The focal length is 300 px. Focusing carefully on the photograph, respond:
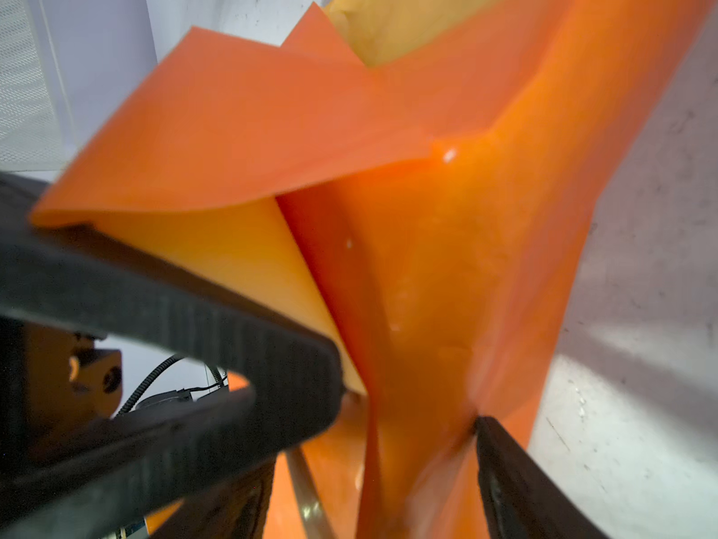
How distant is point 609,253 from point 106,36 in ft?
2.26

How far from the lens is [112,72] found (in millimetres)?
491

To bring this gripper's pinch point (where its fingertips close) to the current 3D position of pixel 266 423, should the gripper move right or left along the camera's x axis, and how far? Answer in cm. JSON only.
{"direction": "left", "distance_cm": 2.0}

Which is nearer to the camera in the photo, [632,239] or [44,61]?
[632,239]

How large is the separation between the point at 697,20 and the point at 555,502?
10.6 centimetres

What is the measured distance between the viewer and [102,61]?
481 millimetres

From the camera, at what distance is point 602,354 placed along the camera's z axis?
0.328ft

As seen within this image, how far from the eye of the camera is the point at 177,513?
6.4cm

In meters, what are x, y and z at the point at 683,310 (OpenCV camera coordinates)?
(0.092, 0.011, 0.082)

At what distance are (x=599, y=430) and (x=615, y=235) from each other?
0.07 meters

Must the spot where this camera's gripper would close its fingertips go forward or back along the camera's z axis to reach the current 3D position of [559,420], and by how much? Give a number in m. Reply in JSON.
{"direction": "forward", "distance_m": 0.020}

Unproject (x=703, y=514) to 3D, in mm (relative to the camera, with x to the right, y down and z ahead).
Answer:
(104, 69, 89)

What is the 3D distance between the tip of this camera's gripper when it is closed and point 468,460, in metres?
0.03

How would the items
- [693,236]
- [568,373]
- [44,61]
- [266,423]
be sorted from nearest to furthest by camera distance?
[266,423], [693,236], [568,373], [44,61]

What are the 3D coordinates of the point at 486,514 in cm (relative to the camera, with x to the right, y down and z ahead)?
(3.8, 6.7, 8.8)

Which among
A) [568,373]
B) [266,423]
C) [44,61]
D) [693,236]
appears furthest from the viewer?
[44,61]

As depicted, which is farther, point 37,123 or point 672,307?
point 37,123

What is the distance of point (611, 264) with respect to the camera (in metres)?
0.09

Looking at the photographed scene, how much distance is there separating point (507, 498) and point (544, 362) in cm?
5.5

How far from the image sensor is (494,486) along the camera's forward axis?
8.1 cm

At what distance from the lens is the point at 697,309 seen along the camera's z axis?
0.08 metres

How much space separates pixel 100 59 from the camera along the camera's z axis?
48.0 centimetres

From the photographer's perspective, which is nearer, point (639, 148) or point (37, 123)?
point (639, 148)

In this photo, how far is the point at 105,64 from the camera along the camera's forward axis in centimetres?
48.3

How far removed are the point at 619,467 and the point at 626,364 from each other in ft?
0.12

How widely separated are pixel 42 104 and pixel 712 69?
1.915 ft

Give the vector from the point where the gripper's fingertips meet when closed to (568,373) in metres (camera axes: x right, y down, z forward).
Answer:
(0.074, -0.013, 0.014)
